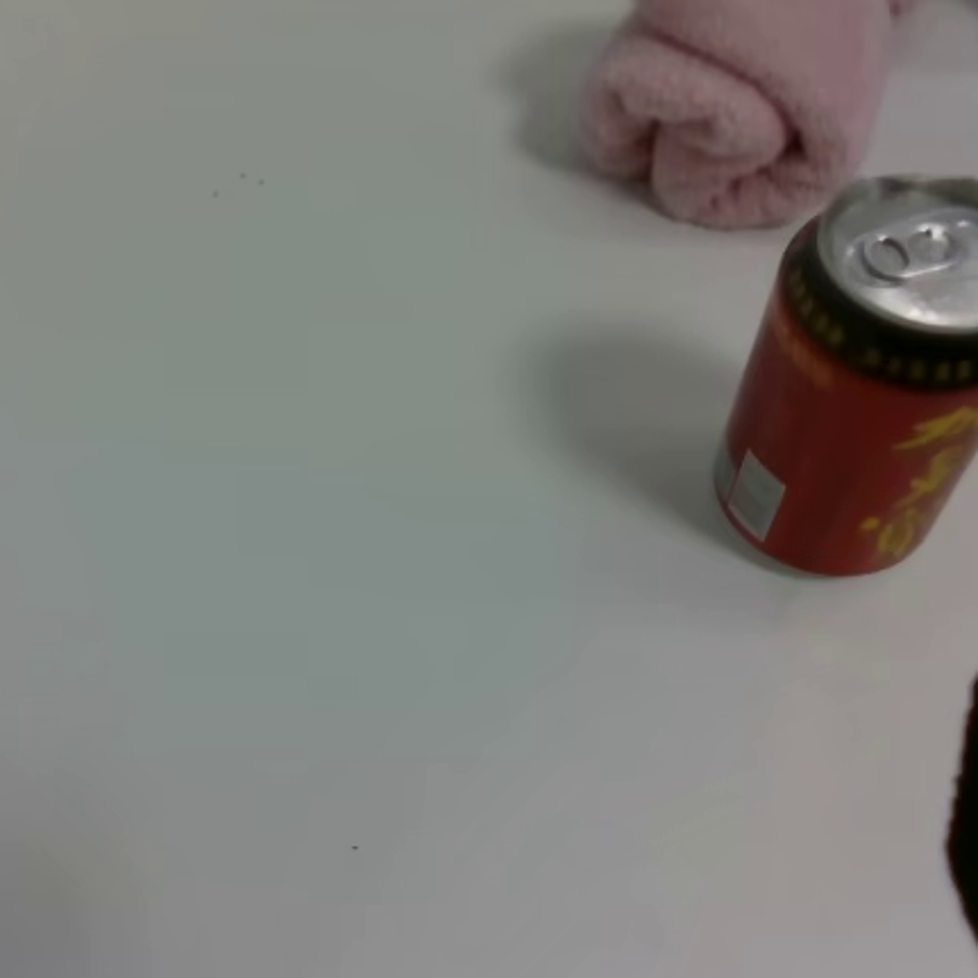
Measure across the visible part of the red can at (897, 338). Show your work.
Real size ≈ 12.2 cm
Edges: (819, 574), (951, 178)
Apparent size = √((951 − 819)² + (574 − 178)²) = 417 px
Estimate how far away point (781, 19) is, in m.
0.456
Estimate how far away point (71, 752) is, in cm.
38.9
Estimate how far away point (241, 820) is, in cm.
37.6
